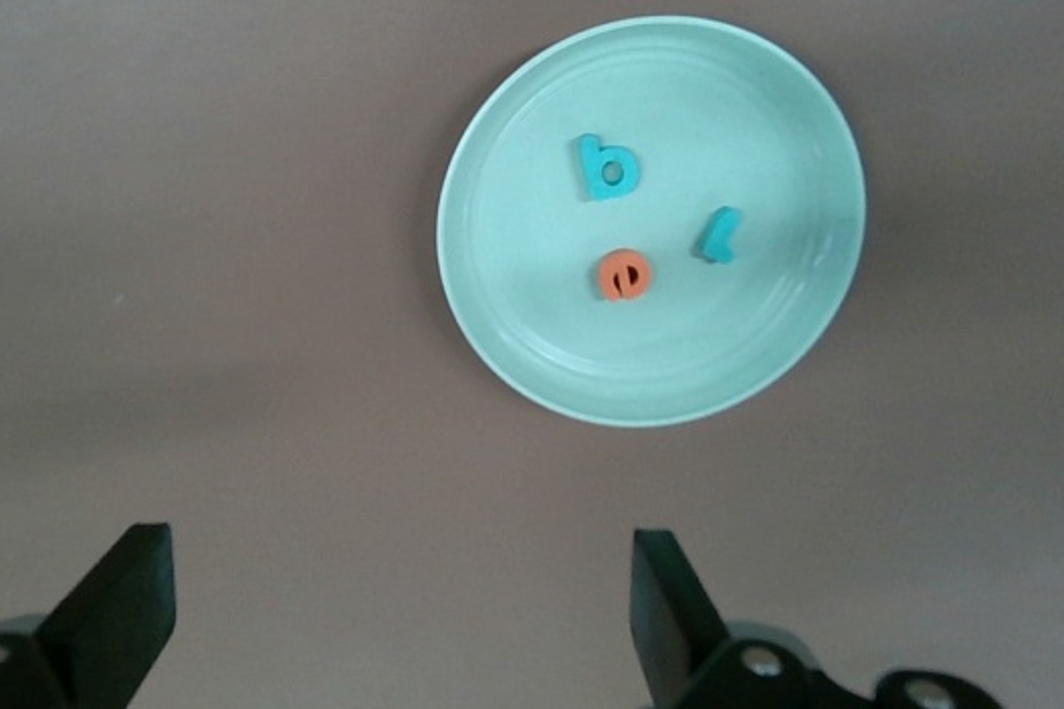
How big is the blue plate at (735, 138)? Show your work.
Actual span ≈ 19.6 cm
Opposite edges: (439, 221), (863, 221)
Span in the image = 863 - 439 = 424 px
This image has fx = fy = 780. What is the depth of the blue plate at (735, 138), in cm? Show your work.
Distance = focal length * actual span / span in the image = 780 * 19.6 / 424 = 36.1 cm
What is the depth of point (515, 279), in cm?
39.2
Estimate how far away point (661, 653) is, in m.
0.127
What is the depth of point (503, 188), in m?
0.377
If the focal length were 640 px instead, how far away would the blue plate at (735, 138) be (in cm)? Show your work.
Distance = focal length * actual span / span in the image = 640 * 19.6 / 424 = 29.6 cm
